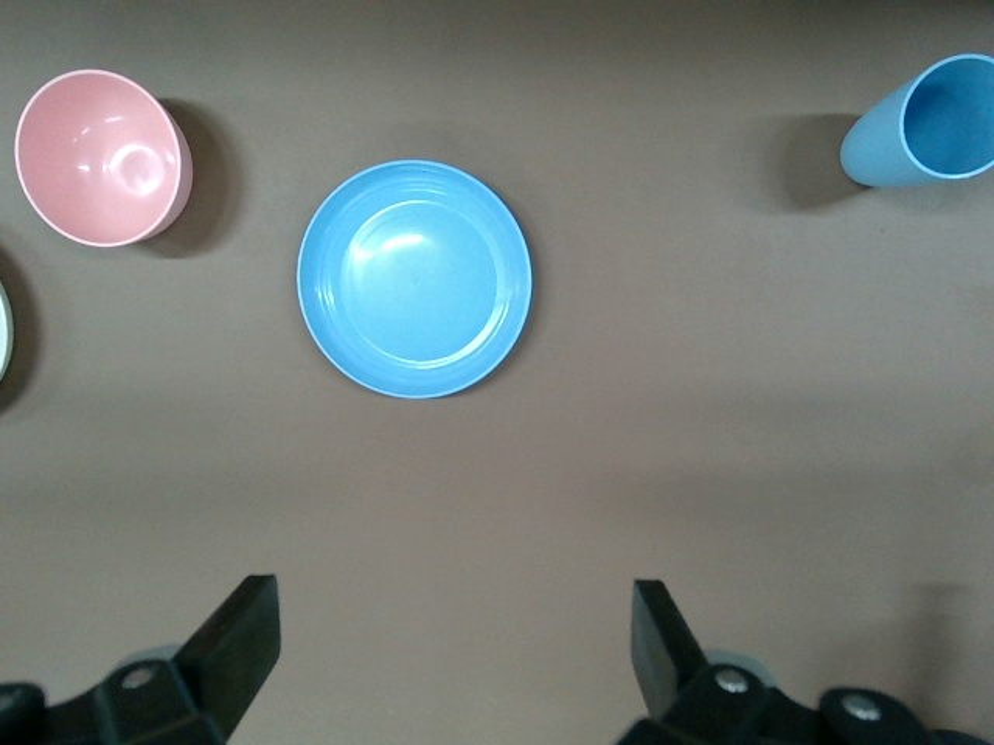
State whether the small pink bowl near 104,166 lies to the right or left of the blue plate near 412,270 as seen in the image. Left
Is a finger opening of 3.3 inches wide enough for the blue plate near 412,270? No
